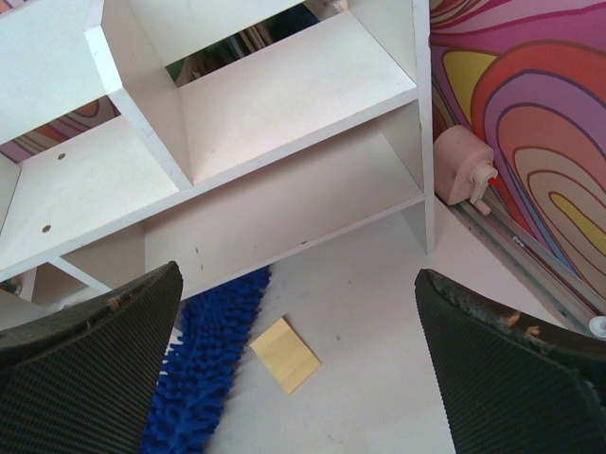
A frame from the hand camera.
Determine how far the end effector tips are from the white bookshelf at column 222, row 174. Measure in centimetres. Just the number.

15.9

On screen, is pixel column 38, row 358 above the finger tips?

no

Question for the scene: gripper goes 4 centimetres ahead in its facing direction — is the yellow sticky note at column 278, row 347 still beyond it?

yes

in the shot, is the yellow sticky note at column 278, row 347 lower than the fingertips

yes

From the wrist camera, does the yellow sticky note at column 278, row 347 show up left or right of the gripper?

left

